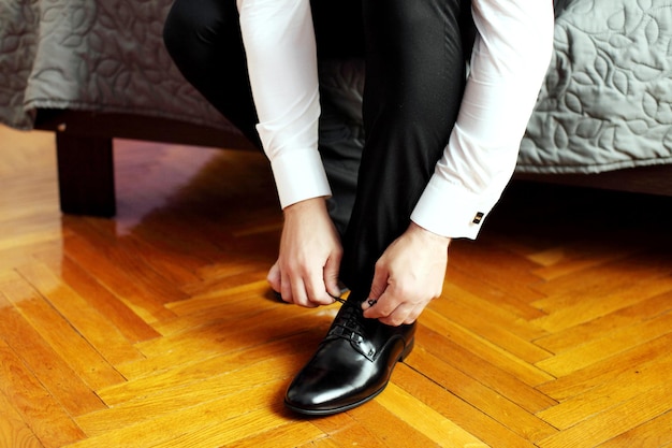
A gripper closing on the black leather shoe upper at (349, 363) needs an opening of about 12 cm.
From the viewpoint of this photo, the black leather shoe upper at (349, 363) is 194 cm away.
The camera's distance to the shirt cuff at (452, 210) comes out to 186 cm.
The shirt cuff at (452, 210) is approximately 11 cm in width.
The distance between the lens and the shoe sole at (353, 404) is 192 cm.
